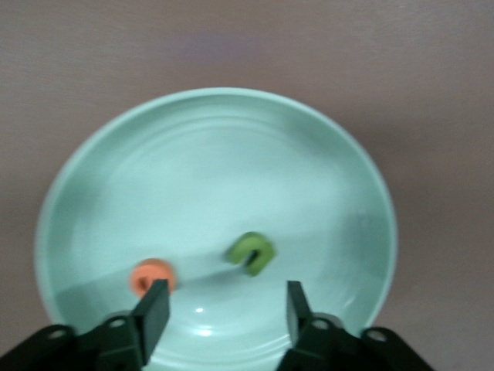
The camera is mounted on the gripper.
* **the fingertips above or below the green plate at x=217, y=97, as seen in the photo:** Below.
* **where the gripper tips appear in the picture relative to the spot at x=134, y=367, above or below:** Above.
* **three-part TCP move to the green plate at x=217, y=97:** 0.005 metres left, 0.105 metres up, 0.004 metres back.
